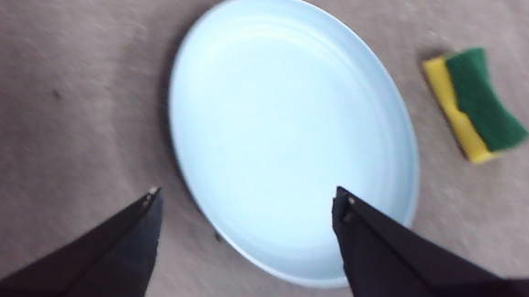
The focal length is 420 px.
1. Pulling the sponge at (487, 130) to centre it in the picture: is the leading edge its right or left side?
Left.
2. For a grab at the centre of this view, which way would the grab be too far relative to the sponge at (487, 130), left or right?
Left.
